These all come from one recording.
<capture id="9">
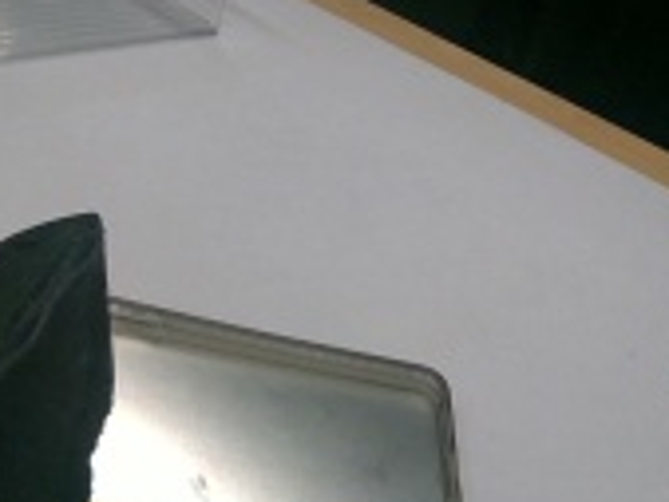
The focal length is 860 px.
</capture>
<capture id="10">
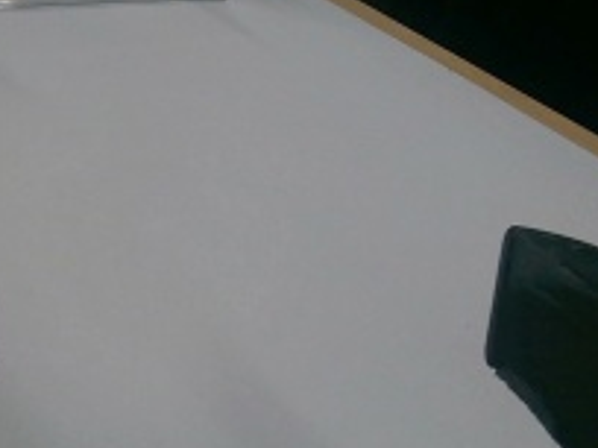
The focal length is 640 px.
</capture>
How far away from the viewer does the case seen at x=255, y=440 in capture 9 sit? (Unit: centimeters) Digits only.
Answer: 25.3
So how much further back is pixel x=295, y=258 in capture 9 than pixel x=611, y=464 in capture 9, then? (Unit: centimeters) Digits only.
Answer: 5.4
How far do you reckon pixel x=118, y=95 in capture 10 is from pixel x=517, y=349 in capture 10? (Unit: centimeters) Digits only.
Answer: 26.2
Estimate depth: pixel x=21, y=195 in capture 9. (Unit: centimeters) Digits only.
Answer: 32.5
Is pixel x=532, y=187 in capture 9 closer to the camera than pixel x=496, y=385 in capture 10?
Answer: no
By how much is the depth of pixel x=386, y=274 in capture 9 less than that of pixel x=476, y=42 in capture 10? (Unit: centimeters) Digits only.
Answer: 135.1
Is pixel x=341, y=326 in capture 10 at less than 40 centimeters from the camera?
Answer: yes
